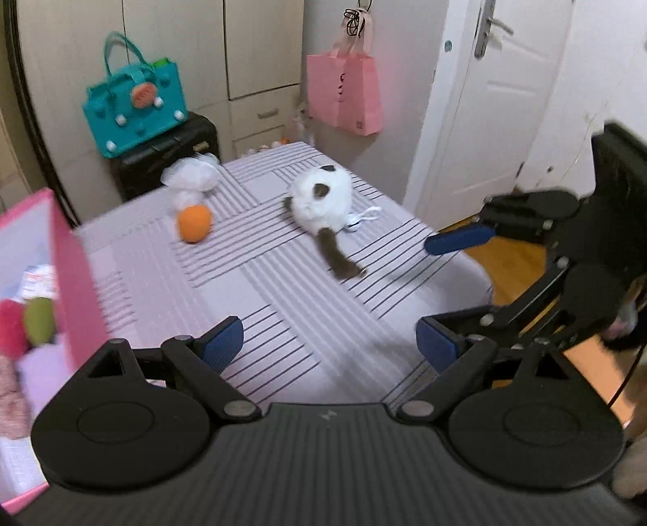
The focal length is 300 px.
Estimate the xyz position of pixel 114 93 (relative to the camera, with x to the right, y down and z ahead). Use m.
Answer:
(-0.558, -0.440, 0.566)

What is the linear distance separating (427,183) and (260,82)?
755 mm

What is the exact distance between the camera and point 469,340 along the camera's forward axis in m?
0.10

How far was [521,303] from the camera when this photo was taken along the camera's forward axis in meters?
0.14

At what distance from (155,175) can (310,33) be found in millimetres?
821

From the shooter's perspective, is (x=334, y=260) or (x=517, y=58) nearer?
(x=334, y=260)

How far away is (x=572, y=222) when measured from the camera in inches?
6.26

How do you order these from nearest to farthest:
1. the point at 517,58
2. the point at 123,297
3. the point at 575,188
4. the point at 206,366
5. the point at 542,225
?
the point at 206,366 < the point at 542,225 < the point at 123,297 < the point at 517,58 < the point at 575,188

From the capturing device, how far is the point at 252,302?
0.29 m

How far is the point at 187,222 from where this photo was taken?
311 millimetres

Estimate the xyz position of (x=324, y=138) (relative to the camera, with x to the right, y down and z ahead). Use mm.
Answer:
(3, -514, 1184)

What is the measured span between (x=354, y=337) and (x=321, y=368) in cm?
4.3

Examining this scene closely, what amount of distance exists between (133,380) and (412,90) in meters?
0.93

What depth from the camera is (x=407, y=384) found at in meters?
0.24

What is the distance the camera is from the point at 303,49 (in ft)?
3.42

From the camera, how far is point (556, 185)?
1.26 meters

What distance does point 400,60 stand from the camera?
0.73 m

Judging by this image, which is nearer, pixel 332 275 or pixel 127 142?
pixel 332 275

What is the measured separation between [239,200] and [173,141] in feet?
1.86

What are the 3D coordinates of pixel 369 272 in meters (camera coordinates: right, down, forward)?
(0.049, 0.011, 0.323)

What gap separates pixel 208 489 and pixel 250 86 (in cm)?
125.1

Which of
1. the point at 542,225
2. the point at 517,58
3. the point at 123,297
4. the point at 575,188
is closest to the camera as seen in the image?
the point at 542,225
